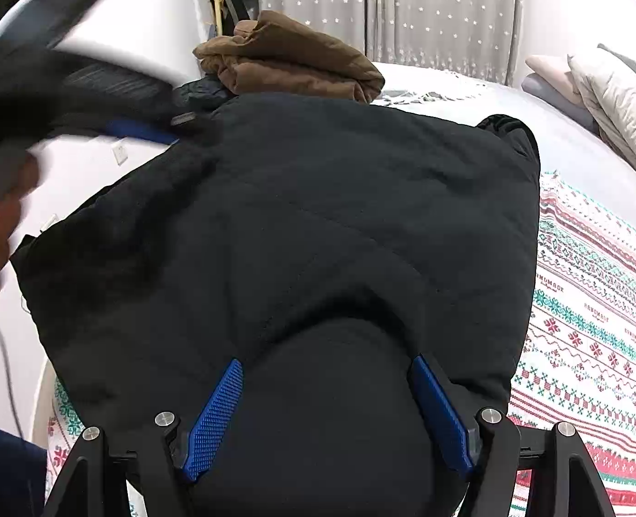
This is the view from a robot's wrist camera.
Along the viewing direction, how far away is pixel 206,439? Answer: 65 millimetres
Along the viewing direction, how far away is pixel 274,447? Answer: 72 millimetres
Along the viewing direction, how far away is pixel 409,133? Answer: 188 millimetres
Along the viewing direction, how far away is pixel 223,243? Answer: 145 millimetres
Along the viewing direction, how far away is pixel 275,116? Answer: 191 millimetres
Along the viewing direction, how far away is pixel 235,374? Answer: 99 millimetres
